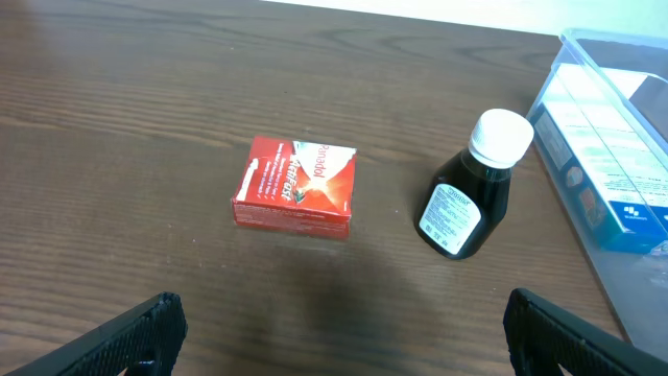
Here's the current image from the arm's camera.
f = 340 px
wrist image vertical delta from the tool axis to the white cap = 17 millimeters up.
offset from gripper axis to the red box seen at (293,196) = 30 millimeters left / 40 millimeters down.
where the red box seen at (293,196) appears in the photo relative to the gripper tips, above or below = Above.
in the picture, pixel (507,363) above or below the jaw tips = Below.
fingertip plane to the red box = 145 millimeters.
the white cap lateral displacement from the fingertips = 90 millimeters right.
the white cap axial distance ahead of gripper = 106 millimeters.
